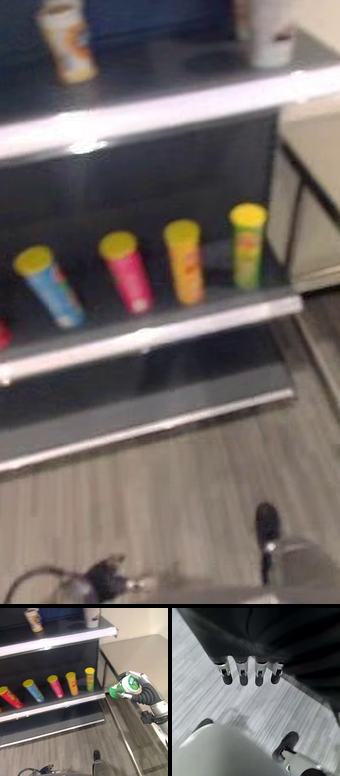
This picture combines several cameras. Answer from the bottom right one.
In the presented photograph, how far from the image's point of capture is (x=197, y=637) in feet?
0.289

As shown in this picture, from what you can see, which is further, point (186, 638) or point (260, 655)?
point (186, 638)

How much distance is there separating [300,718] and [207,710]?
538mm

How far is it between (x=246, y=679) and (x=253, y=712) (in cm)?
44.9

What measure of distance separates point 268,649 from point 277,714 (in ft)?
1.931

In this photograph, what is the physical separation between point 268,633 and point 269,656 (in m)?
0.020

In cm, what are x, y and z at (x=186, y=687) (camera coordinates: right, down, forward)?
(-38.0, -2.3, 60.4)

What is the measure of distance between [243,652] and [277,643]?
0.034 metres

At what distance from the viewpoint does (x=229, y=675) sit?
16.7cm

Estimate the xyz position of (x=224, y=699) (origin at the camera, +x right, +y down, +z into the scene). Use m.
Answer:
(-0.176, 0.045, 0.614)

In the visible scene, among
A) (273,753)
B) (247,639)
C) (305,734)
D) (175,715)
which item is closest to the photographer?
(247,639)

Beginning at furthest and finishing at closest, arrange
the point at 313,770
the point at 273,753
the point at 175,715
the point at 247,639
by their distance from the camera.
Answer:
the point at 175,715 → the point at 273,753 → the point at 313,770 → the point at 247,639

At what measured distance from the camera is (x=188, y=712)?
0.577 metres

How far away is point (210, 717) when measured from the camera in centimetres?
58.5

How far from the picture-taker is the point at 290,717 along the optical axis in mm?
638

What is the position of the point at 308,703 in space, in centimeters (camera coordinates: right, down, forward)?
(32.6, 7.1, 67.3)

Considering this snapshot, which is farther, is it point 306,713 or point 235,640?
point 306,713

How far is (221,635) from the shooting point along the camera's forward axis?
0.263 ft

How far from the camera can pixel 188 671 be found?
62.5cm

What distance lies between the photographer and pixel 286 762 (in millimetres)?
421

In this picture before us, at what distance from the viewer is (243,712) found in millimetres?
610

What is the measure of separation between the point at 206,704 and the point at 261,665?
1.787ft

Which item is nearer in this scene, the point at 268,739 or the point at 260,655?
the point at 260,655
